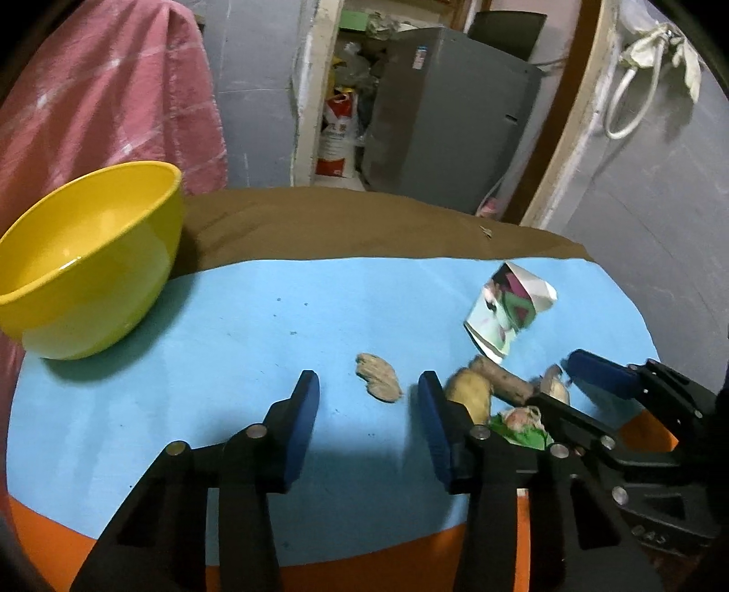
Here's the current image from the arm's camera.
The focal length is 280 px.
Is the crumpled paper wrapper closest to the left or right edge of the photo?
Right.
After spinning the image a full circle, would the crumpled paper wrapper lie right or left of centre?
Right.
